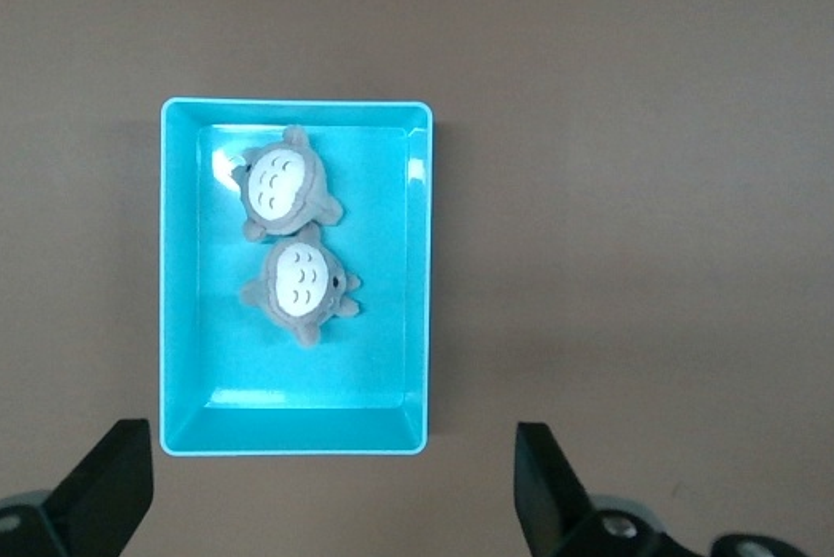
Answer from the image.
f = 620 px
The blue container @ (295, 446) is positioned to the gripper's left.
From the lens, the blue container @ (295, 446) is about 57 centimetres away.
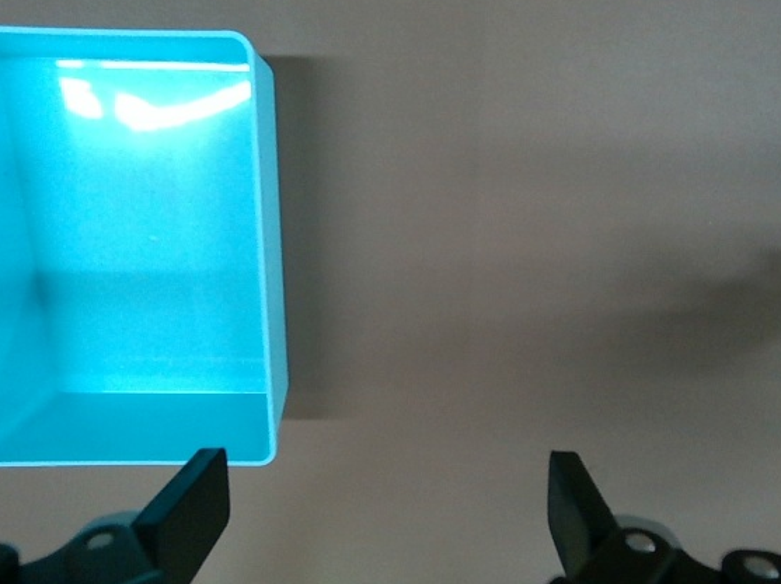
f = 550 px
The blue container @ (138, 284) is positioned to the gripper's left.
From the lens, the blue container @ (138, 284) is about 49 centimetres away.
